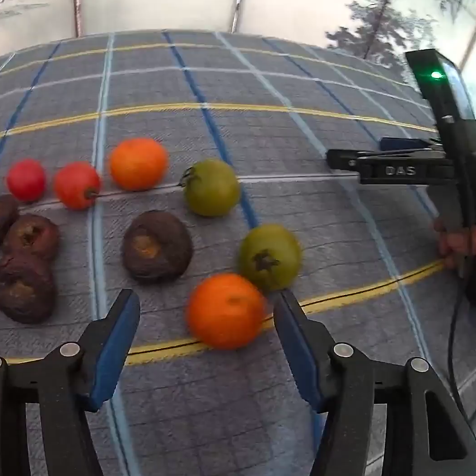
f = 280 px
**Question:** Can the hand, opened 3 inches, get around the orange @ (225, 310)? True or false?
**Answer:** true

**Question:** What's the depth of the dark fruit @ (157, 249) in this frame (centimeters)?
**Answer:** 13.9

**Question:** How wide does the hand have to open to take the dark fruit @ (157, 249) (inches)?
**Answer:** 1.5

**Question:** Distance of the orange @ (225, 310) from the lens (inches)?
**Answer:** 4.7

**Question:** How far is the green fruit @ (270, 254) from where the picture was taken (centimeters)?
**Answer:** 13.5

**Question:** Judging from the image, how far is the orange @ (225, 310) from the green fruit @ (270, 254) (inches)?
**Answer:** 1.5

